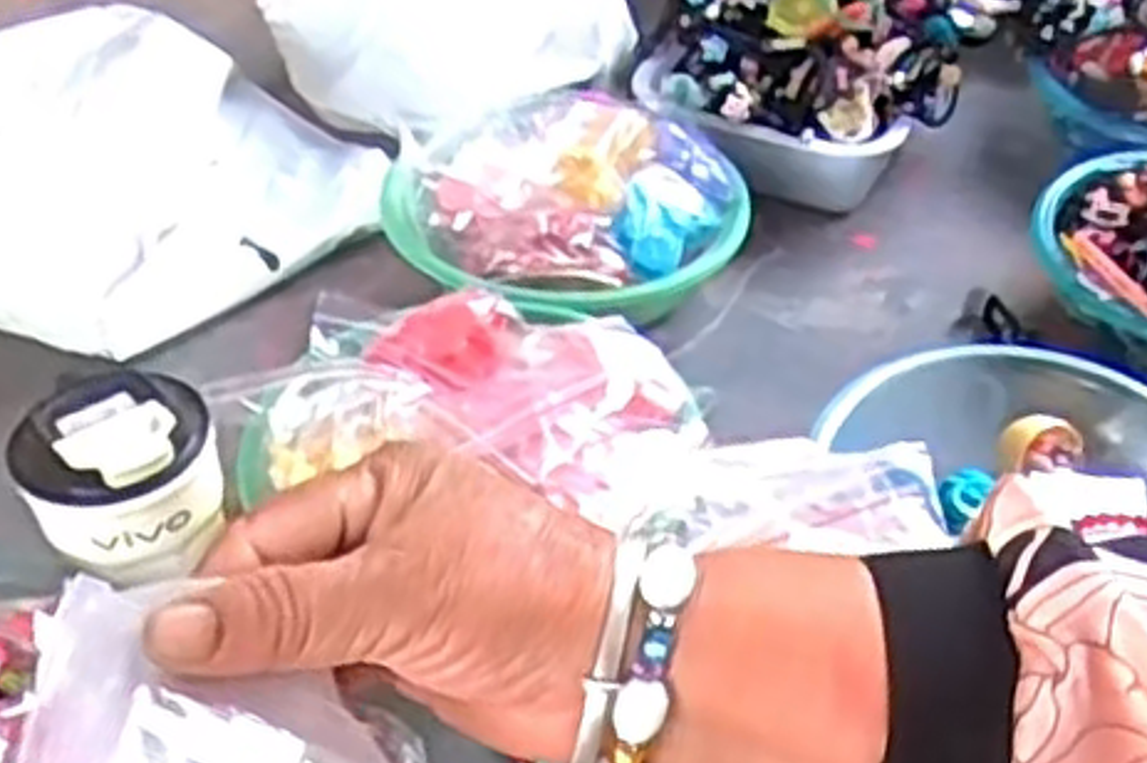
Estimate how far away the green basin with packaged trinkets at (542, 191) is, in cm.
94.8
